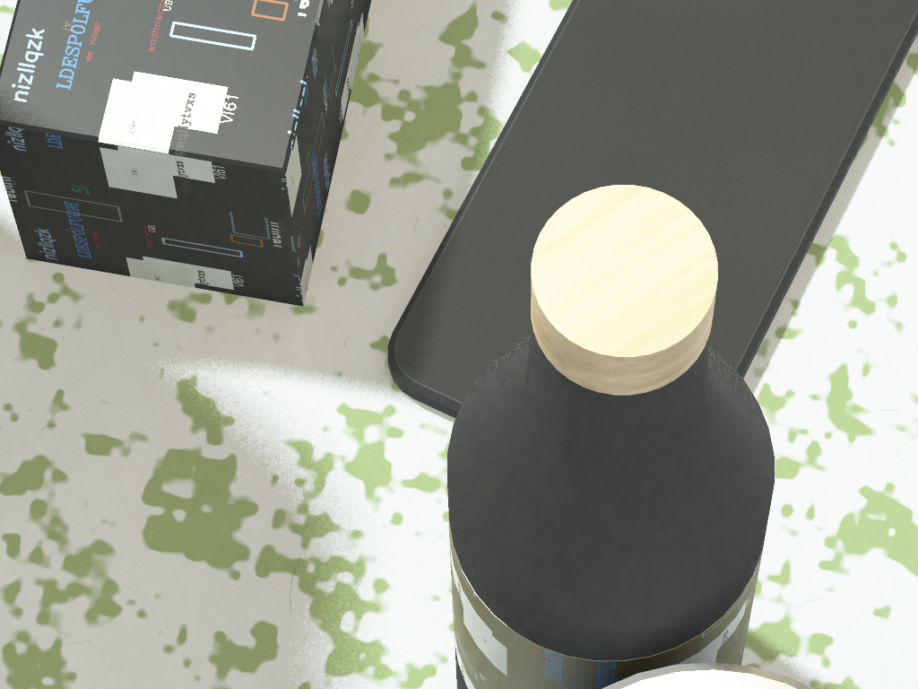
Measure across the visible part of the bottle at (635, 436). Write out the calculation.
Actual size ≈ 5.8 cm
Edges: (451, 436), (770, 436)
Size in the image = 770 - 451 = 319 px
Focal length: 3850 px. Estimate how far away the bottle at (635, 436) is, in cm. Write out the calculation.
Distance from the camera = focal length * actual size / size in the image = 3850 * 5.8 / 319 = 70.0 cm
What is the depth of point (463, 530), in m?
0.70
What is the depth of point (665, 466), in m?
0.66
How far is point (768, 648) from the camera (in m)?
0.83
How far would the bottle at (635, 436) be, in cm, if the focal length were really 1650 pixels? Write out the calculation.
Distance from the camera = focal length * actual size / size in the image = 1650 * 5.8 / 319 = 30.0 cm
